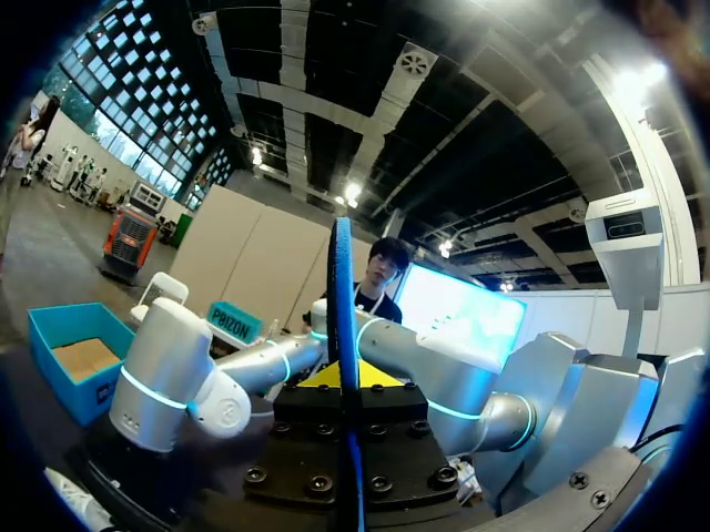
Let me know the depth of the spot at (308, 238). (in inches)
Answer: around 88 inches
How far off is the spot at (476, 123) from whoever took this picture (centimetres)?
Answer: around 412 centimetres
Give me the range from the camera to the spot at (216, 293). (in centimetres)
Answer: around 215 centimetres
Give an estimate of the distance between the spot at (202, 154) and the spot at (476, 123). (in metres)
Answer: around 9.34 metres
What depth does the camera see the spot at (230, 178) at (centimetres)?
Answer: around 837 centimetres
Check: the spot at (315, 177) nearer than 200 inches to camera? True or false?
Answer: false
